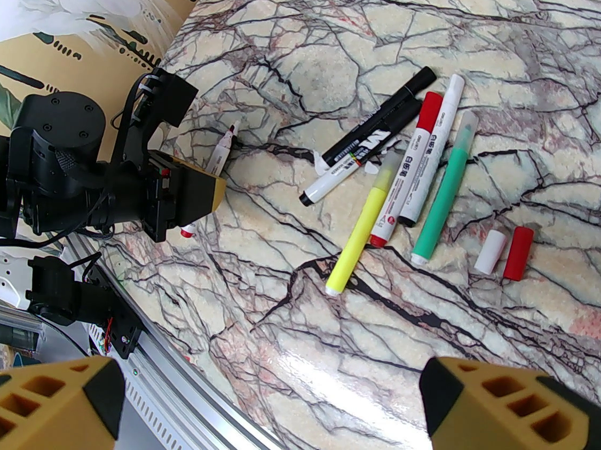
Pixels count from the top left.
### From the viewpoint of someone looking back toward the camera, is the white cap at (495, 242) on their right or left?
Options: right | left
left

### Going to the red cap at (433, 100) and then back again, does the gripper move leftward first, in the camera's view?
Options: yes | no
no

